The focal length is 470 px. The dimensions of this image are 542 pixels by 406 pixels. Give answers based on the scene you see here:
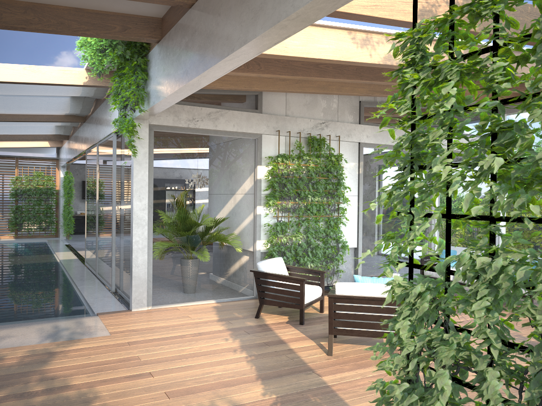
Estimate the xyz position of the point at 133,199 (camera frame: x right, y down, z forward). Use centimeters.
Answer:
(-194, -6, 659)

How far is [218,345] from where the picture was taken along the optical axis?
16.7 ft

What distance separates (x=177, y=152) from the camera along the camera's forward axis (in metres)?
6.93

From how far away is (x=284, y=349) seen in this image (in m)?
5.00

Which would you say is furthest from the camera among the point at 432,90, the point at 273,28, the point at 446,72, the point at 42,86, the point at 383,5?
the point at 42,86

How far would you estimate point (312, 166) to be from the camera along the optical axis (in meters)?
7.83

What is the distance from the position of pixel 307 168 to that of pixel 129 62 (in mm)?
3189

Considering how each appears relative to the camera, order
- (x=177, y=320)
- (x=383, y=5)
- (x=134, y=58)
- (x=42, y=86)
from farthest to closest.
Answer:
1. (x=42, y=86)
2. (x=177, y=320)
3. (x=134, y=58)
4. (x=383, y=5)

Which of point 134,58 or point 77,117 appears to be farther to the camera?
point 77,117

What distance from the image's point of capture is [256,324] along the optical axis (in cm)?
600

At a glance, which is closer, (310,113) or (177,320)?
(177,320)

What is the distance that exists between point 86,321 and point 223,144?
10.4 ft

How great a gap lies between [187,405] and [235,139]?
4.53 meters

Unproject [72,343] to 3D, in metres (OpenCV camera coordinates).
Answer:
(-2.17, 1.53, 5.13)

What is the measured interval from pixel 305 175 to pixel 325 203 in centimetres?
60

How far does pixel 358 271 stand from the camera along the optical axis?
8.53 m

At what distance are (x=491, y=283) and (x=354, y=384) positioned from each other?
283 centimetres

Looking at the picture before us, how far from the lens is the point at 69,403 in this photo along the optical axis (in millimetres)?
3648

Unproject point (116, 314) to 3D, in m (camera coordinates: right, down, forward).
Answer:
(-2.12, 1.52, 6.42)

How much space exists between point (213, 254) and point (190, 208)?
31.1 inches

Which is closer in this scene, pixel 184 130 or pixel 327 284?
pixel 184 130

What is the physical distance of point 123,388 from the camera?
393 cm

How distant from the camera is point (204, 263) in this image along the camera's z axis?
23.5 feet
